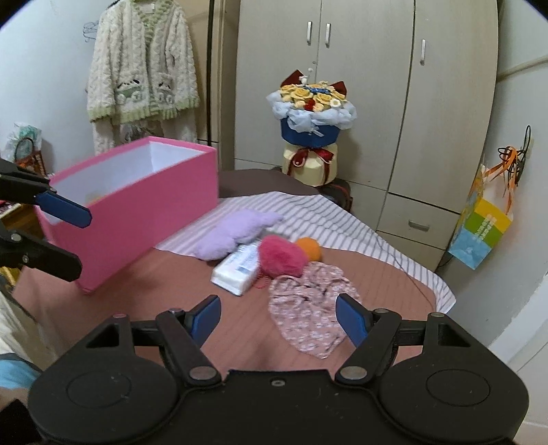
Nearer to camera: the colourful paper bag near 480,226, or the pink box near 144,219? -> The pink box
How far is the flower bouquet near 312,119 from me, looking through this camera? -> 26.1 inches
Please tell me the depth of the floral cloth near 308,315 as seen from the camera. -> 9.4 inches
